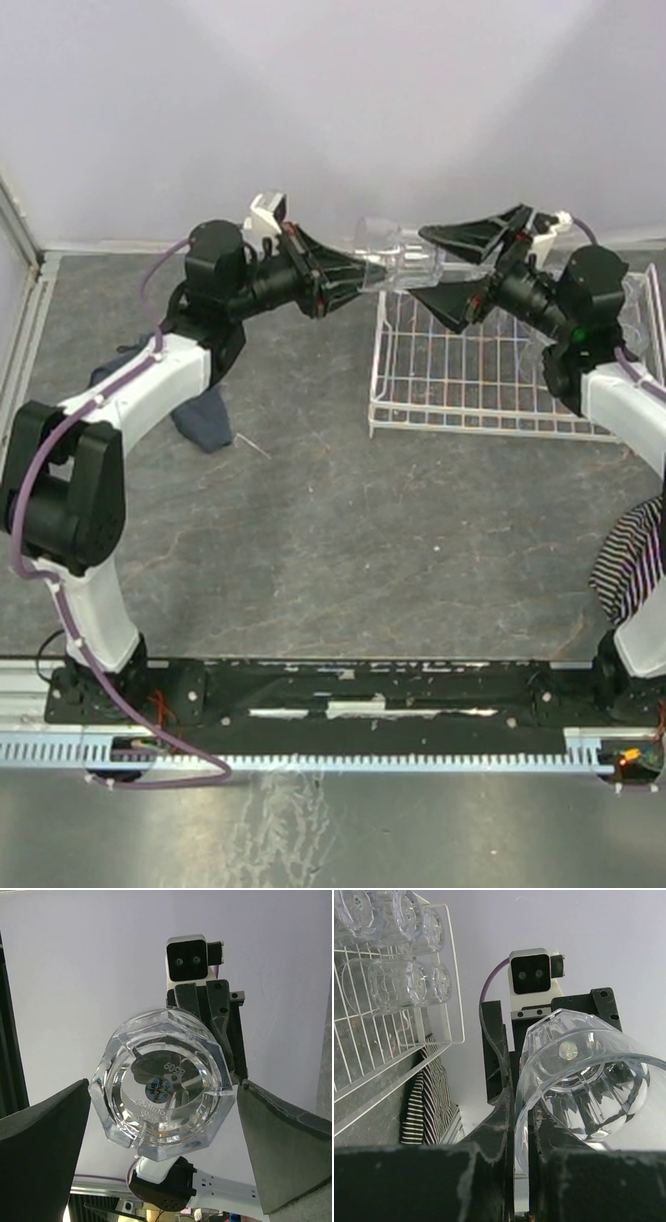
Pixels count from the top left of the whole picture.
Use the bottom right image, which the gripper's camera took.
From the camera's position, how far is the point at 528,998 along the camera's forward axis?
293 millimetres

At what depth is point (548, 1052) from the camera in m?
0.14

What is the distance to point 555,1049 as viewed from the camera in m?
0.14

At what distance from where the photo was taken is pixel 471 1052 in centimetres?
81.0

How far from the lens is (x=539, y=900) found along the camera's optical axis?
62.3 cm

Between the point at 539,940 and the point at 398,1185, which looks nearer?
the point at 398,1185

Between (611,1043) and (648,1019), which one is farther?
(648,1019)

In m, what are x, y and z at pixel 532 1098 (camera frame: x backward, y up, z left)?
(-0.122, -0.019, -0.015)

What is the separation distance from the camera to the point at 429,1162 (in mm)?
34

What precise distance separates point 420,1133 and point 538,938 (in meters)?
0.52

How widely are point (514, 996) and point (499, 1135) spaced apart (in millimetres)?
231

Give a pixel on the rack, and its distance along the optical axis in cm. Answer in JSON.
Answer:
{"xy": [342, 1063], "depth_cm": 42.4}

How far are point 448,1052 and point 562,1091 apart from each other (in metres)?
0.69

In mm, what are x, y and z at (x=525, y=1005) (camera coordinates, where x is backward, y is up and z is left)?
(-291, 55, -28)

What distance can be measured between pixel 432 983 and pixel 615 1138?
0.35 metres

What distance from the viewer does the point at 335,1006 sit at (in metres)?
0.42

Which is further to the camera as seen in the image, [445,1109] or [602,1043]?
[445,1109]

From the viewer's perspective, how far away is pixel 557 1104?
0.16 m
